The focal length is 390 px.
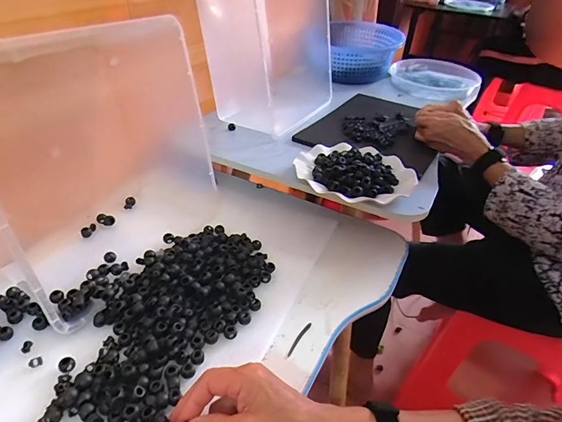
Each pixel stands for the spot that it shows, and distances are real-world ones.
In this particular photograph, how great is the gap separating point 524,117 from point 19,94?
200.9 cm

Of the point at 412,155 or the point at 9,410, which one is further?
the point at 412,155

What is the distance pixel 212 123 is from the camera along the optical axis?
78.9 cm

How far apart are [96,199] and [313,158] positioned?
13.88 inches

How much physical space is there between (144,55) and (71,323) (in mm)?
363

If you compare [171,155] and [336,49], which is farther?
[336,49]

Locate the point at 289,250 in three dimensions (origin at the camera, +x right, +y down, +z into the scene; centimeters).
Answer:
(1.3, 5.9, 57.8)

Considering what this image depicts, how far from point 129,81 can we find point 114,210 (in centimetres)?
20.2

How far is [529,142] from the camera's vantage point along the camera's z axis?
800mm

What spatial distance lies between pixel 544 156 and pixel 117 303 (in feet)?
2.791

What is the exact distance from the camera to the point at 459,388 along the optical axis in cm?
117.0

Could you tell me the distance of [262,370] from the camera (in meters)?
0.350

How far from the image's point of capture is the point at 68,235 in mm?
559

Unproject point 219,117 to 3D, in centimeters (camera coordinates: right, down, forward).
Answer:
(-12.8, -19.3, 79.9)

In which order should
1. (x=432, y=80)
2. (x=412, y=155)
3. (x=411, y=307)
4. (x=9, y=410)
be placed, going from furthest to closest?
(x=411, y=307) → (x=432, y=80) → (x=412, y=155) → (x=9, y=410)

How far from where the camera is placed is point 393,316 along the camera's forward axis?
50.21 inches

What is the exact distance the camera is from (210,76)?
76.7 cm

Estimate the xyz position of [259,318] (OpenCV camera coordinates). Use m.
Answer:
(-0.026, 0.132, 0.475)

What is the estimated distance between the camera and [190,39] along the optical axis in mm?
743

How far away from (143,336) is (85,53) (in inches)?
15.26

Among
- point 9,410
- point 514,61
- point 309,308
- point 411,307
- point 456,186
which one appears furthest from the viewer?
point 514,61

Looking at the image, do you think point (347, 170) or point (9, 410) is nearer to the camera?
point (9, 410)

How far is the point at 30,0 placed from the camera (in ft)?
1.600
